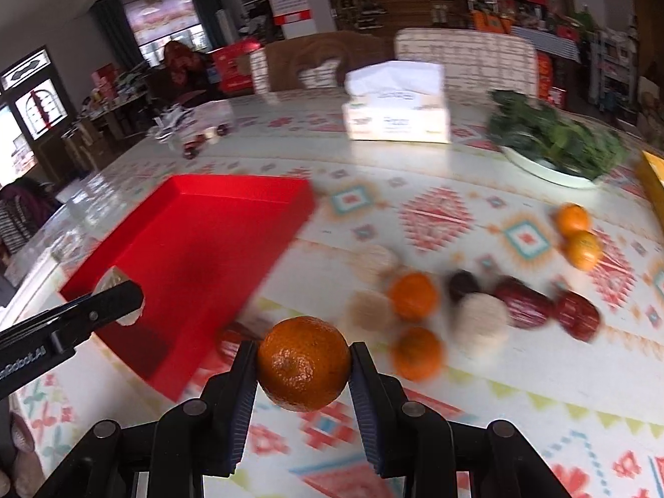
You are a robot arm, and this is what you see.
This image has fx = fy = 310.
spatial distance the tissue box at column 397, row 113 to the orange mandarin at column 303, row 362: 0.361 m
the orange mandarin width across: 0.033 m
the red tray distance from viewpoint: 0.316 m
